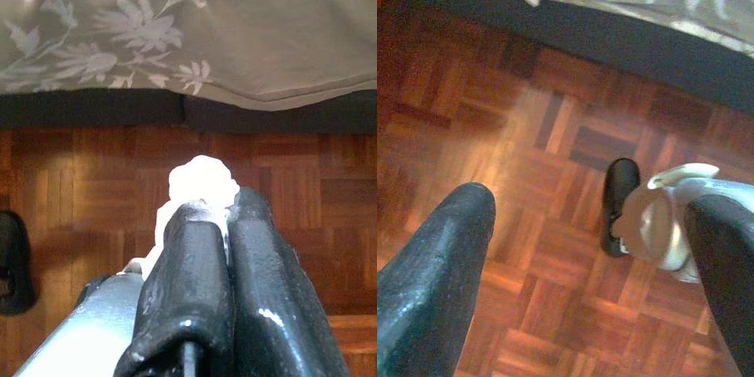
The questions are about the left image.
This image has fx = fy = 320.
distance from camera to pixel <4, 70>: 15.3 inches
pixel <357, 170> camera range: 27.7 inches
distance pixel <16, 297> to pixel <35, 206>: 7.6 inches
pixel <121, 146> depth estimate: 27.8 inches
pixel <4, 70> / pixel <302, 238> distance: 24.9 inches
dist pixel <121, 146> to pixel <50, 199>: 7.5 inches
depth to pixel <302, 238>: 27.9 inches
lens-to-pixel <50, 199> distance: 27.7 inches
